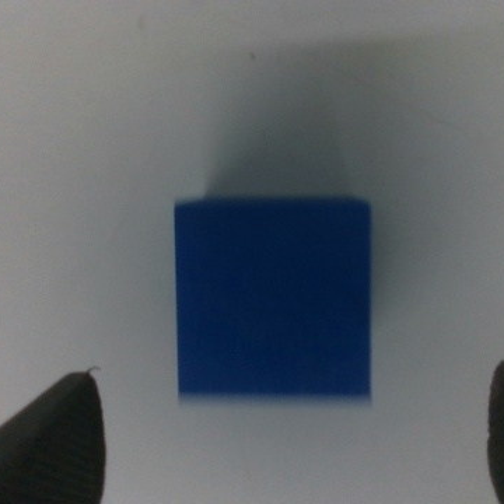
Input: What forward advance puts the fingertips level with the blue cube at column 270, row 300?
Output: Approximately 4.7 cm
